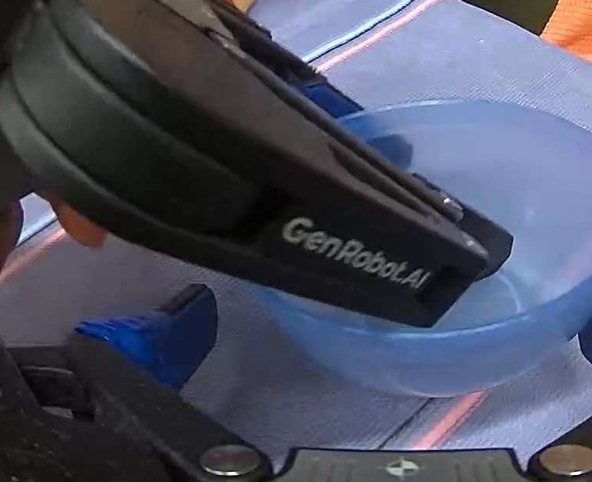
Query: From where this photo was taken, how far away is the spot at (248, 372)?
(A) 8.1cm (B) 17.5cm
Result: B
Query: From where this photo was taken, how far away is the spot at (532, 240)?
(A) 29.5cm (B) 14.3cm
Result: B
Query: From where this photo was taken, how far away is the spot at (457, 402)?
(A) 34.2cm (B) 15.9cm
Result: B
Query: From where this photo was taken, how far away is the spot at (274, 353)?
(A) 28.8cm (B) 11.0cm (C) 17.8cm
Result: C
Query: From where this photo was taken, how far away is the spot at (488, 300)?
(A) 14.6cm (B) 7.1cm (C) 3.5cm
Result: A
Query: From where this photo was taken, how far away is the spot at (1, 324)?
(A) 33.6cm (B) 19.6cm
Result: B
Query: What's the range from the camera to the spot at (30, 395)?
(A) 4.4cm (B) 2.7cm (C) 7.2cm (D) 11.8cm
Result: C
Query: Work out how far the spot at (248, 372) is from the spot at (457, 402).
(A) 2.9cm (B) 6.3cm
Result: B
